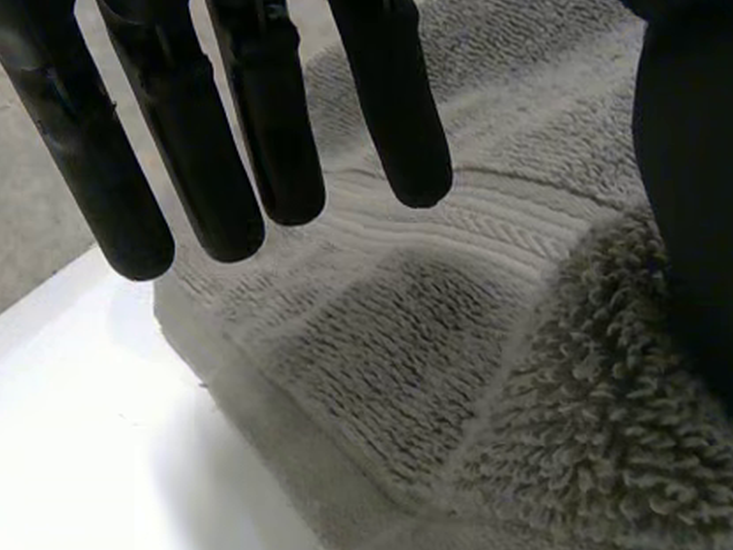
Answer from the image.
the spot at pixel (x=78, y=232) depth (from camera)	57.0 cm
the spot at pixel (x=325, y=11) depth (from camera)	64.9 cm
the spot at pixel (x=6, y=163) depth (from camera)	53.9 cm
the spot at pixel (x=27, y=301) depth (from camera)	54.0 cm
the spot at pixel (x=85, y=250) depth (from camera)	57.5 cm
